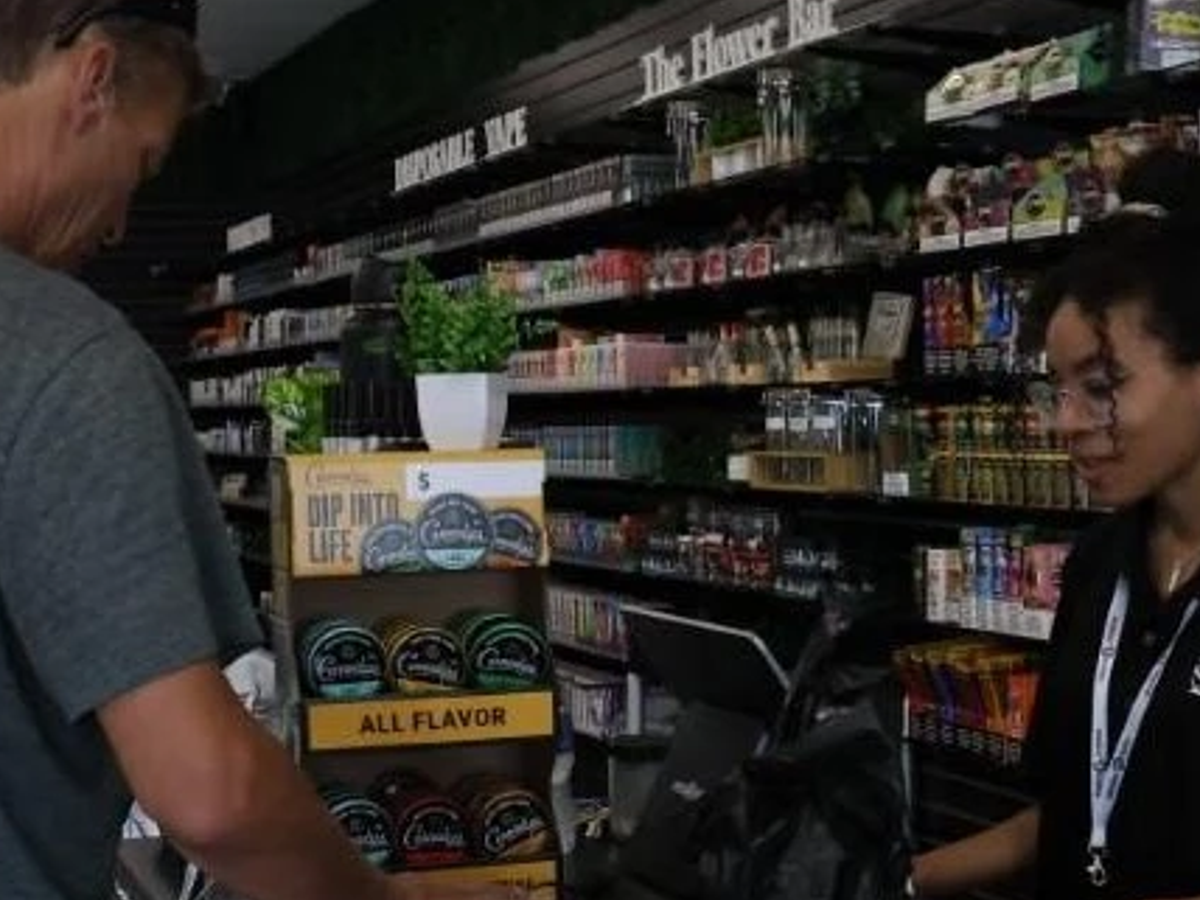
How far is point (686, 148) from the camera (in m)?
6.26
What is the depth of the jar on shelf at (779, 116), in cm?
559.8
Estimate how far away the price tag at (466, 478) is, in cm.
265.4
